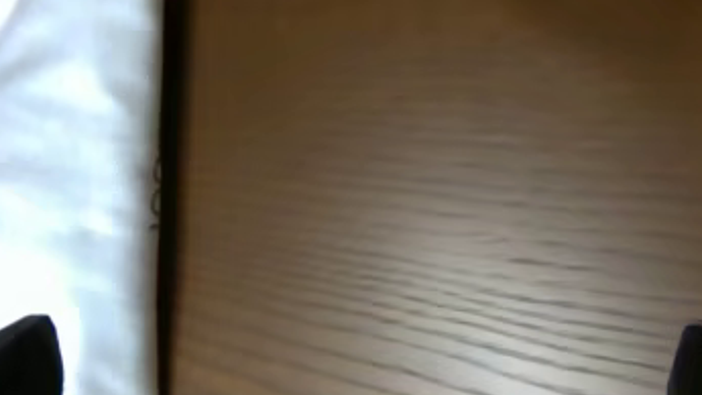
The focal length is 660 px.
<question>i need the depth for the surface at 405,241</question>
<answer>19.5 cm</answer>
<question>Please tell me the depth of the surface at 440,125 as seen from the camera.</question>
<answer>18.4 cm</answer>
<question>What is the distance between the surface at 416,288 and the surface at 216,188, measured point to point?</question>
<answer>7.6 cm</answer>
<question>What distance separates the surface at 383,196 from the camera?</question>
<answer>19.6 cm</answer>
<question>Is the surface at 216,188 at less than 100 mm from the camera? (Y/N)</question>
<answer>N</answer>
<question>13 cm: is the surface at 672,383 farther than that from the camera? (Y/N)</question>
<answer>N</answer>
